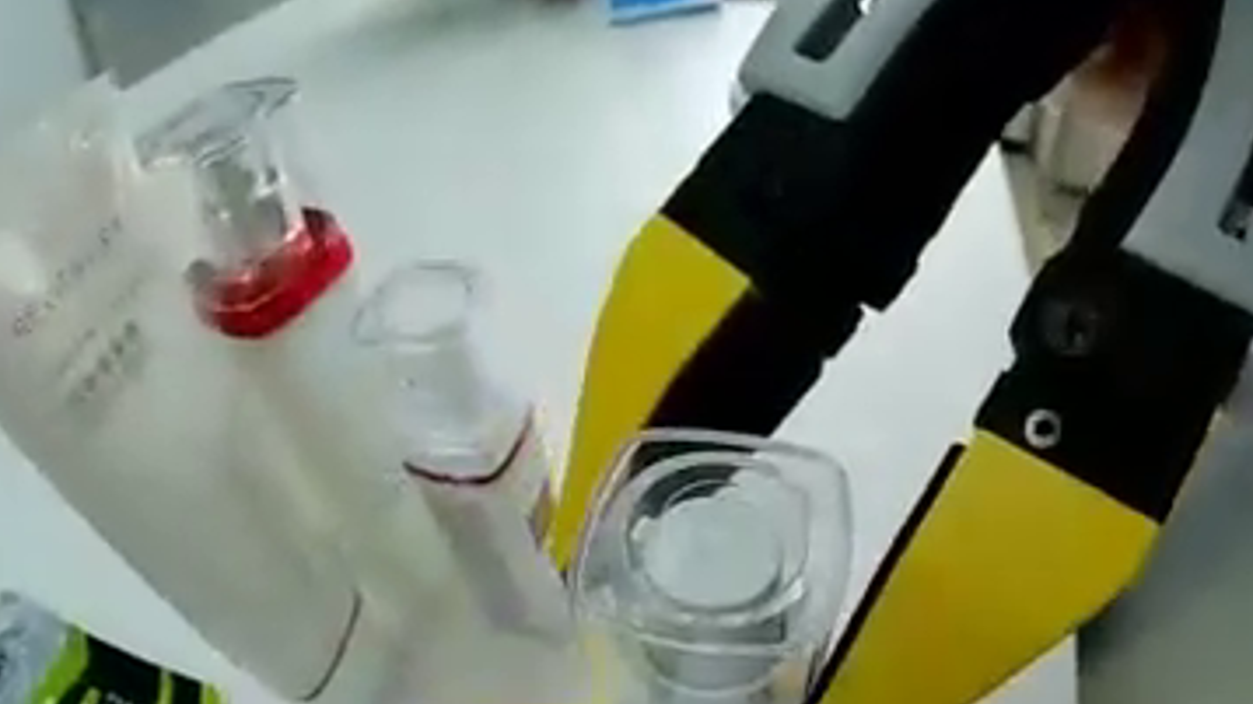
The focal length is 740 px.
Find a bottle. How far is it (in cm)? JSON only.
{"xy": [477, 453], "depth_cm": 15.7}
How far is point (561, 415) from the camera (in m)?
0.29
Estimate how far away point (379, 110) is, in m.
0.56
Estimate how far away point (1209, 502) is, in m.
0.19
